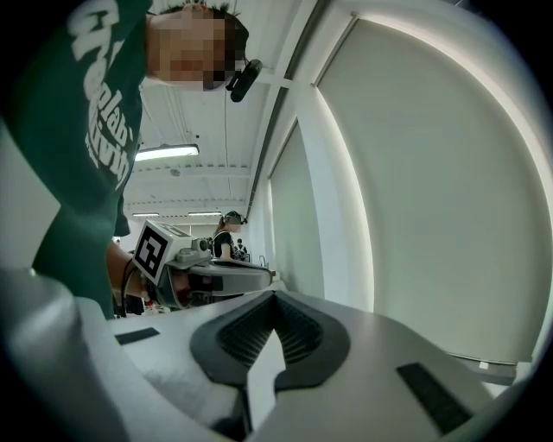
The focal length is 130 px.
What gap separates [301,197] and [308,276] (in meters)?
0.769

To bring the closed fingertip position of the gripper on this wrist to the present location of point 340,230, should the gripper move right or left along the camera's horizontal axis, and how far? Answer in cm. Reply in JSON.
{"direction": "right", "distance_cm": 31.0}

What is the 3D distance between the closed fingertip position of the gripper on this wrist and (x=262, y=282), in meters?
0.061

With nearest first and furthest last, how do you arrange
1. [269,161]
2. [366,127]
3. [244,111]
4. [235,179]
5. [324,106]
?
[366,127], [324,106], [244,111], [269,161], [235,179]

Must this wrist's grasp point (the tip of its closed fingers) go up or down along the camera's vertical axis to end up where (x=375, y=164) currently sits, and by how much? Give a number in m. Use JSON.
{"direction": "up", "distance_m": 0.343}

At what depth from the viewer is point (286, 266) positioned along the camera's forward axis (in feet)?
5.515

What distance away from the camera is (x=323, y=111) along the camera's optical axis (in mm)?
682

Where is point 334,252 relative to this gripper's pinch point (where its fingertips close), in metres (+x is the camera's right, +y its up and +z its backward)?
(0.297, -0.089, -0.511)

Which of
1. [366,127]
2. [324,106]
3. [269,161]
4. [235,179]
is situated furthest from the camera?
[235,179]

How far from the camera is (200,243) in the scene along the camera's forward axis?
19.0 centimetres

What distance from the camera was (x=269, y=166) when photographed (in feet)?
6.647

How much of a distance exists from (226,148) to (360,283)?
2.396m

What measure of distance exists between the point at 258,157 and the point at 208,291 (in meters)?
2.245

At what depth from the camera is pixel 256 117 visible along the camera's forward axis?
142.9cm

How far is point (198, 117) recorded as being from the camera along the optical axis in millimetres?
1249

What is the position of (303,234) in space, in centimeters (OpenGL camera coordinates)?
(25.7, -9.9, -124.6)

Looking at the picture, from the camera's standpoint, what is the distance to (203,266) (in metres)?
0.156

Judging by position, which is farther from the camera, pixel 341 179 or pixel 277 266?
pixel 277 266

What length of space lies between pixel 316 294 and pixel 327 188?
886 mm

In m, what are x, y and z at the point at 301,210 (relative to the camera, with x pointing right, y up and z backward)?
(0.243, 0.138, -1.260)

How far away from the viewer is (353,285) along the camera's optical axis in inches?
19.78

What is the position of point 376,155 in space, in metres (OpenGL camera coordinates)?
(0.477, 0.330, -0.497)

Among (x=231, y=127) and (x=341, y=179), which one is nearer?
(x=341, y=179)

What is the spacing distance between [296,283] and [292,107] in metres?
1.889

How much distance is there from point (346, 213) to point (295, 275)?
1.095m

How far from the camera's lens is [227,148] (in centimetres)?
192.3

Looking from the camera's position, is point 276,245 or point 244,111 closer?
point 244,111
